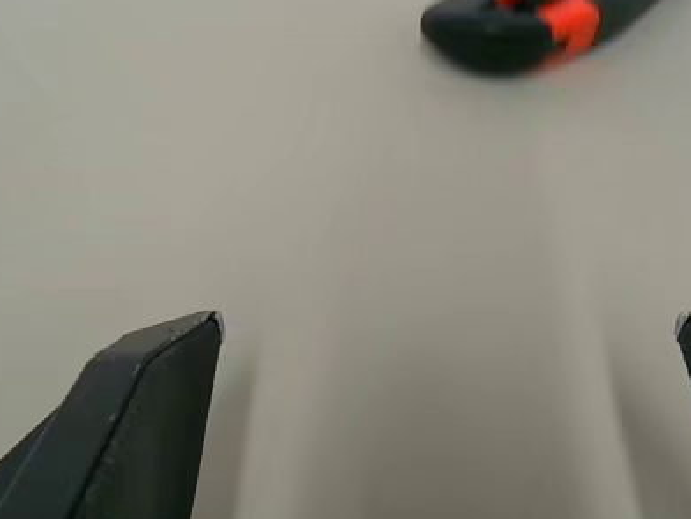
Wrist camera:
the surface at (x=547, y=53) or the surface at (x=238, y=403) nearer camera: The surface at (x=238, y=403)
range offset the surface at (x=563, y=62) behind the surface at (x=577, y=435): 3.2 inches
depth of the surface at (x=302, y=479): 4.5 inches
